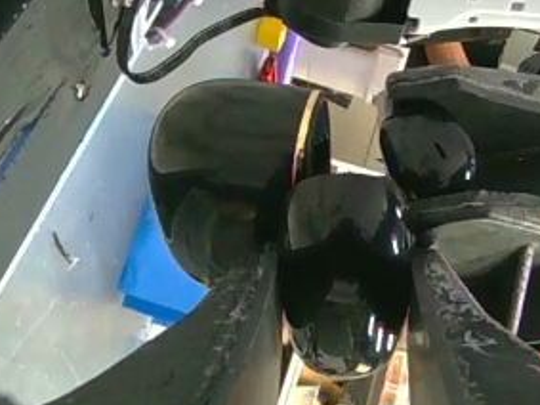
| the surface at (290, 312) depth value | 132 millimetres |
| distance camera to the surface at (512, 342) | 96 millimetres |
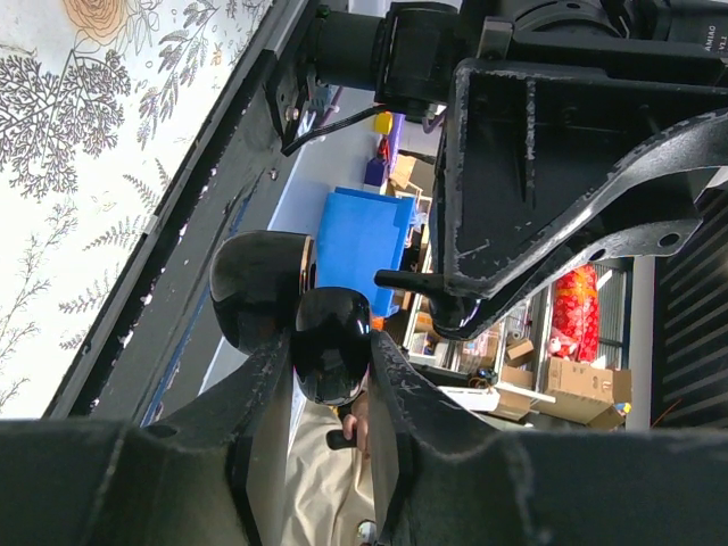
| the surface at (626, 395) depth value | 3631 millimetres |
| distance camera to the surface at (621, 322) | 4054 millimetres |
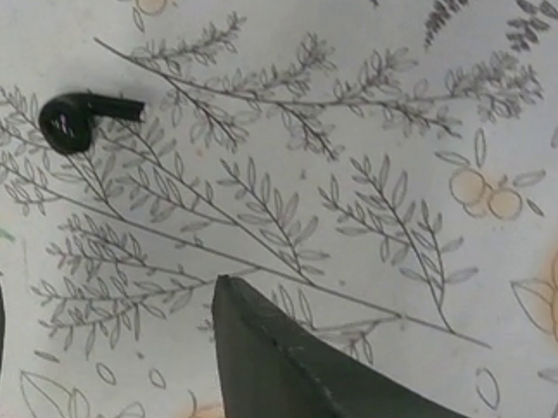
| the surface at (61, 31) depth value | 216 millimetres |
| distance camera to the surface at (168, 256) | 217 millimetres |
